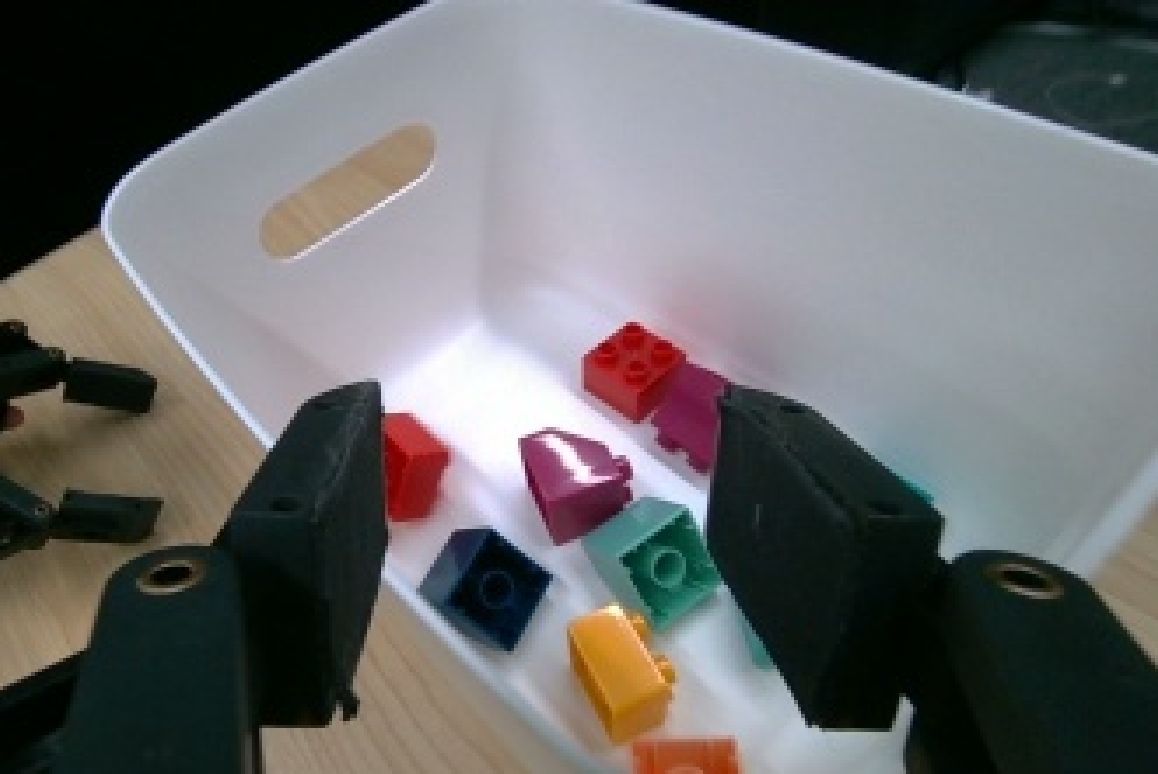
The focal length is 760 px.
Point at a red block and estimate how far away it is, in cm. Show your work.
Location: (414, 450)
Endpoints: (416, 418), (416, 516)
Apparent size = 516 - 418 = 98 px
Actual size ~ 4.0 cm
Distance = focal length * actual size / apparent size = 760 * 4.0 / 98 = 31.0 cm
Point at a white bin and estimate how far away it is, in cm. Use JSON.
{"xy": [928, 264], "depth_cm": 22.0}
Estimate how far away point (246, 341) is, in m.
0.293
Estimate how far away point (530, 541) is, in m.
0.299
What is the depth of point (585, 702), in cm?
25.5
